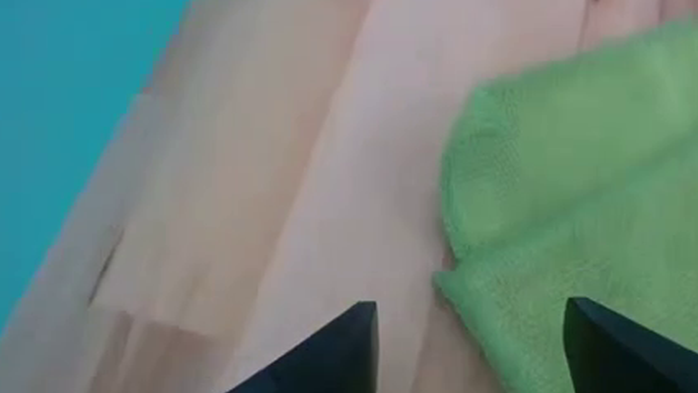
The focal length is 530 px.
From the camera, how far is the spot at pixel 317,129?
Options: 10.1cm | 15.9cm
15.9cm
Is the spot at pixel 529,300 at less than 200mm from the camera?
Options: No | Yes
Yes
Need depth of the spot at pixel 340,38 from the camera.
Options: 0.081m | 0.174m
0.174m
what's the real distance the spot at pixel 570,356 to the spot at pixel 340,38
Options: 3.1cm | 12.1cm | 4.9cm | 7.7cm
12.1cm
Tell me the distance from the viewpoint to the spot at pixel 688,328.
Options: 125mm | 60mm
125mm
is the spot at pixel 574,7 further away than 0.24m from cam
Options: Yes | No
No
